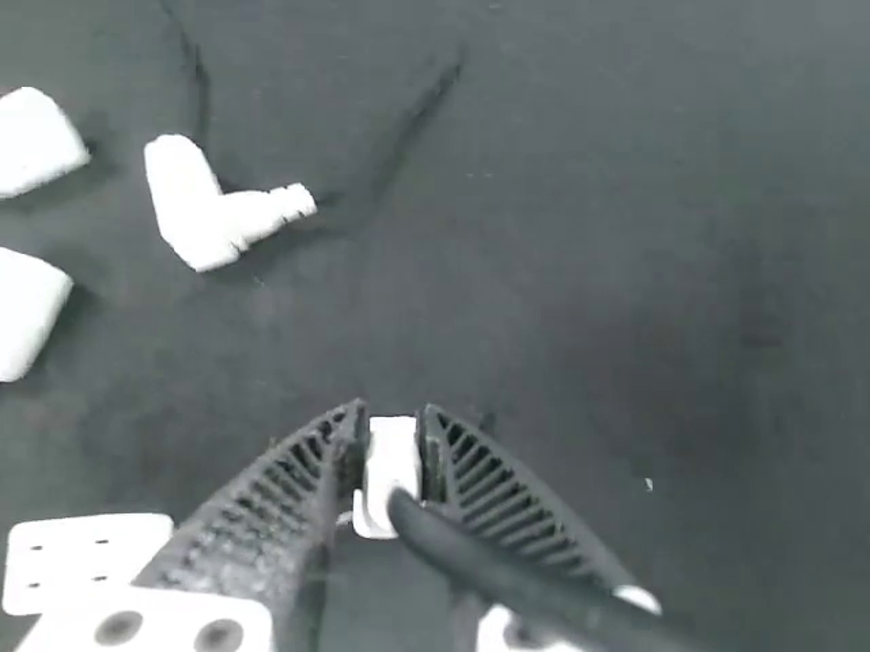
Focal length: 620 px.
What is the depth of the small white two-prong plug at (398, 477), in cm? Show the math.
Physical span ≈ 1.1 cm
Endpoints: (363, 477), (420, 477)
Span in pixels = 420 - 363 = 57 px
Distance from the camera = focal length * physical span / span in pixels = 620 * 1.1 / 57 = 12.0 cm
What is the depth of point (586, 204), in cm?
26.8
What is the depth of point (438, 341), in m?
0.251
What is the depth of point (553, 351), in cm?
24.8
